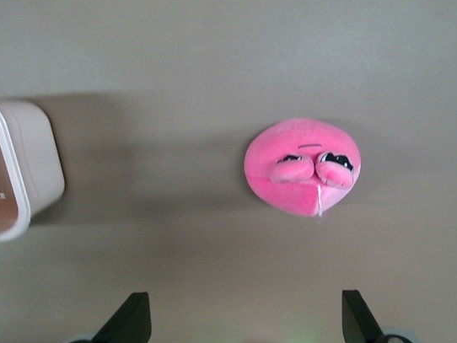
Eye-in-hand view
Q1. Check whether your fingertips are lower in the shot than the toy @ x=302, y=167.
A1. Yes.

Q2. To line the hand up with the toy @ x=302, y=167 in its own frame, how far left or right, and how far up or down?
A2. Right 5.6 centimetres, up 4.4 centimetres.

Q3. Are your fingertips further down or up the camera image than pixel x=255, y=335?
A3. Up.

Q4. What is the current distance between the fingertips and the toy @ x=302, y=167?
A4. Roughly 26.6 centimetres.

